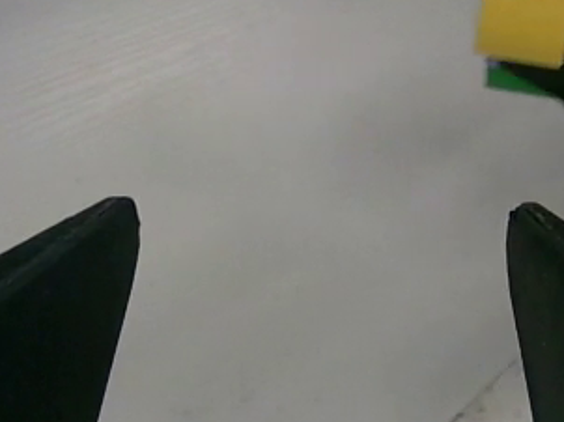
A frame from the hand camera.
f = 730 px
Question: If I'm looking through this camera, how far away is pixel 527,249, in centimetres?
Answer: 12.9

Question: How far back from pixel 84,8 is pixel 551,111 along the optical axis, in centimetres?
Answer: 19.0

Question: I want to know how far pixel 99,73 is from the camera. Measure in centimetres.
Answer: 39.3

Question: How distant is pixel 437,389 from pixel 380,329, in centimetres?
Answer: 6.6

